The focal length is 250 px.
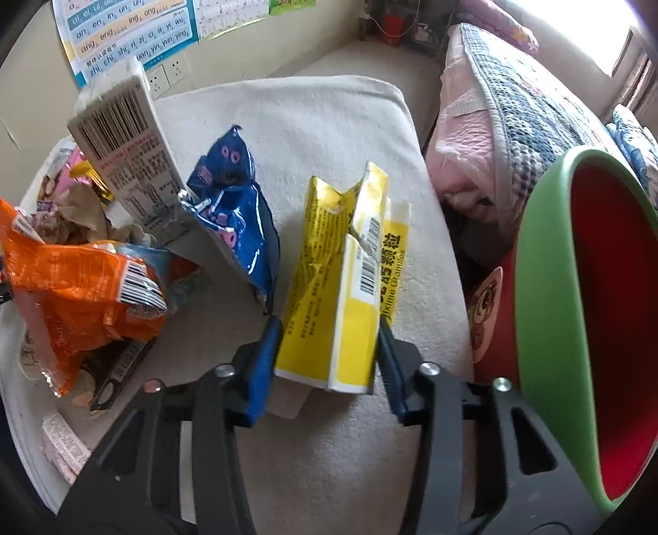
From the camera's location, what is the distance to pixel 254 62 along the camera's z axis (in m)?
0.767

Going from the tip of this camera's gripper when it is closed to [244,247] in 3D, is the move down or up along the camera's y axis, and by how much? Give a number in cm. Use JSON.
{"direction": "up", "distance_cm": 4.2}

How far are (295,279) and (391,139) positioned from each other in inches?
6.34

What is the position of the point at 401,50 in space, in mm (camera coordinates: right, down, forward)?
(579, -1625, 1408)

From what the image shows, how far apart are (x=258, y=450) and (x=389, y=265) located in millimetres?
127

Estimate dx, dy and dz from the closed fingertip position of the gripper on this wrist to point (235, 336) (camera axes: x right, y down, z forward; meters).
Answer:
(-0.052, 0.007, 0.001)

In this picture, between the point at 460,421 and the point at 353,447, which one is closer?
the point at 460,421

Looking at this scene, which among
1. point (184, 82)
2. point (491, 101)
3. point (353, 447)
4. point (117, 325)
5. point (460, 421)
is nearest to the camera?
point (460, 421)

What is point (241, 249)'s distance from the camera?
11.6cm

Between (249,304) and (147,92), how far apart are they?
0.398 ft

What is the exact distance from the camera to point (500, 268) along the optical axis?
0.476 ft

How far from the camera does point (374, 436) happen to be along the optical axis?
111 mm

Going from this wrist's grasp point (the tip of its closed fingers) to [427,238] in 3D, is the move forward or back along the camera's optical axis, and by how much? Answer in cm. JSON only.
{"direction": "forward", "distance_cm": 3.7}

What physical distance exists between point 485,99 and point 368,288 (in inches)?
11.58

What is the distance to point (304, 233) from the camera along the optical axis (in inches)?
4.99

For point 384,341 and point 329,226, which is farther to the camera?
point 329,226

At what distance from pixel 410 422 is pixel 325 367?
0.117 ft

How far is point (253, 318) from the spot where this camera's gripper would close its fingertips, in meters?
0.043

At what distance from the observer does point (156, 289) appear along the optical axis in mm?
85

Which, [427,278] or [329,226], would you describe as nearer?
[329,226]

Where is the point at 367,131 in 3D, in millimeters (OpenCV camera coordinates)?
(36, -114, 207)

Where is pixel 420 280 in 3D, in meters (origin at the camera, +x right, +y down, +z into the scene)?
(0.059, 0.014, 0.152)

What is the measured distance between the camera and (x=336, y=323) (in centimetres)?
9.0

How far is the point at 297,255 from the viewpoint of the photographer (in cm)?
15.3

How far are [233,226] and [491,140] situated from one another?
0.226 meters

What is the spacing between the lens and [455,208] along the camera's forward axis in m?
0.200

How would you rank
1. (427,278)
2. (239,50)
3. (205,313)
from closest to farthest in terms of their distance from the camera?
(205,313) → (427,278) → (239,50)
